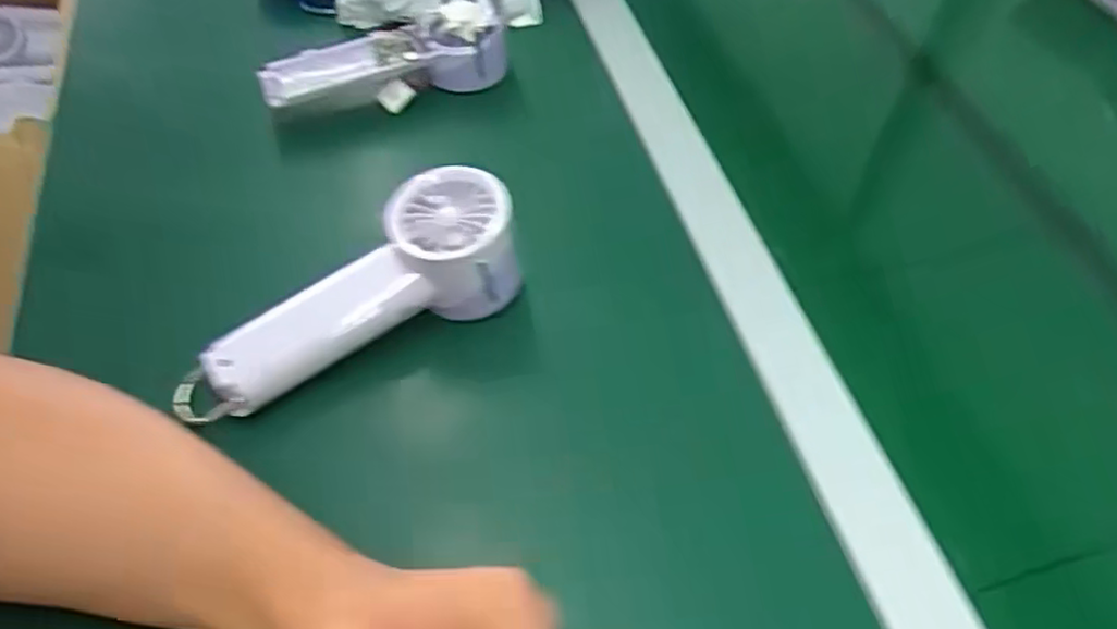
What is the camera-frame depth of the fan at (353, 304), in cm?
41.9
